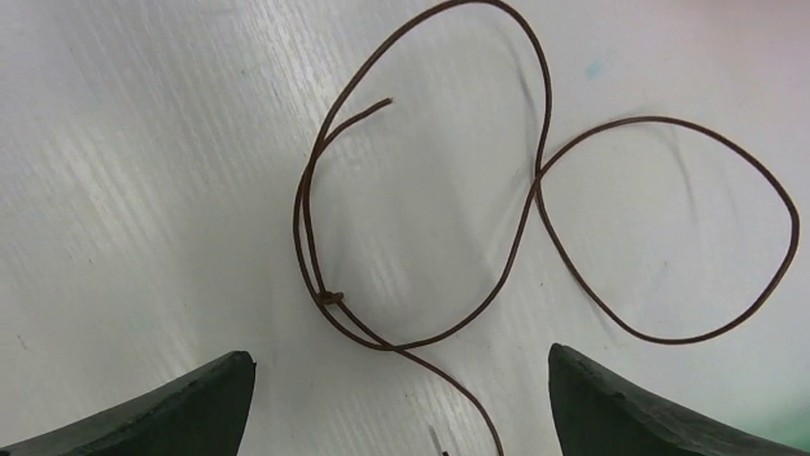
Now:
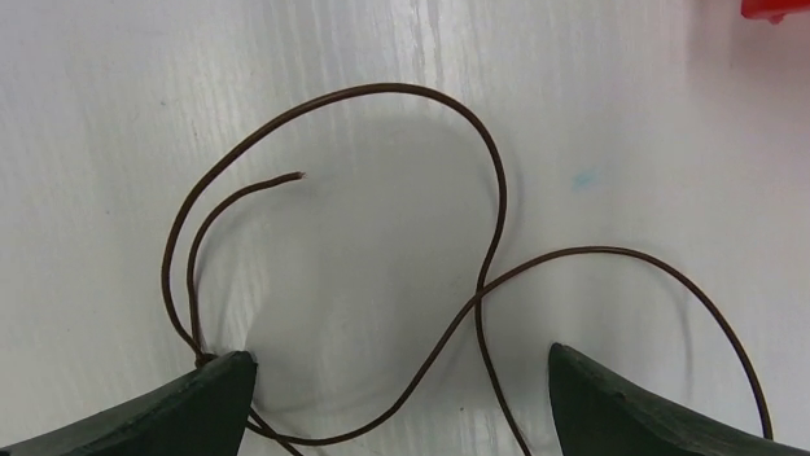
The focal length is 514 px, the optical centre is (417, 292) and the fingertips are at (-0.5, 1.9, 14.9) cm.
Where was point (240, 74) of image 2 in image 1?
[307, 34]
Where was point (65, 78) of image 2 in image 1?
[148, 67]
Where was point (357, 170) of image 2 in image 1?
[428, 88]
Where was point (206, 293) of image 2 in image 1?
[318, 231]
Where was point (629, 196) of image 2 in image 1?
[630, 73]
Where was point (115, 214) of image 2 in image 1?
[214, 183]
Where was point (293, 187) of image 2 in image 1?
[378, 115]
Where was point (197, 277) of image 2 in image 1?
[312, 217]
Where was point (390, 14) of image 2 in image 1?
out of view
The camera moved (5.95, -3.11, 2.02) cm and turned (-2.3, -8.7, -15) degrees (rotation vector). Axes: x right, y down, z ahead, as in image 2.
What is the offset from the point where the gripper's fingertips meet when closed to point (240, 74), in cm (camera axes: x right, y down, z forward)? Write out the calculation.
Same point in image 1: (307, 34)
Lens distortion: small
With the camera's turn undone = (307, 34) rotated by (2.3, 8.7, 15) degrees = (458, 1)
Disparity in x = 458 - 240 = 218 px
Pixels from centre = 458 - 417 = 41 px
Depth = (focal length * move right - pixels from centre * move ahead) / disparity = (514 * 5.95 - 41 * 2.02) / 218 = (3058.3 - 82.82) / 218 = 2975.48 / 218 = 13.6 cm
Right of the camera = (x - centre x) * depth / focal length = (240 - 417) * 13.6 / 514 = -4.7 cm
Down from the camera = (y - centre y) * depth / focal length = (74 - 292) * 13.6 / 514 = -5.8 cm
From the fingertips = (right, down, depth) - fingertips = (-4.7, -5.8, 13.6) - (-0.5, 1.9, 14.9) = (-4.2, -7.7, -1.3) cm
Would the fingertips close on that exact spot? no
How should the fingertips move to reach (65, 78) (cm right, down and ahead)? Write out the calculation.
Same point in image 1: (148, 67)
Lens distortion: small
With the camera's turn undone = (148, 67) rotated by (2.3, 8.7, 15) degrees = (301, 5)
Disparity in x = 301 - 65 = 236 px
Pixels from centre = 301 - 417 = -116 px
Depth = (focal length * move right - pixels from centre * move ahead) / disparity = (514 * 5.95 - (-116) * 2.02) / 236 = (3058.3 - (-234.32)) / 236 = 3292.62 / 236 = 14.0 cm
Right of the camera ≈ -9.8 cm
Down from the camera ≈ -5.9 cm
From the fingertips = (right, down, depth) - fingertips = (-9.8, -5.9, 14.0) - (-0.5, 1.9, 14.9) = (-9.3, -7.8, -0.9) cm
Would the fingertips close on that exact spot? no
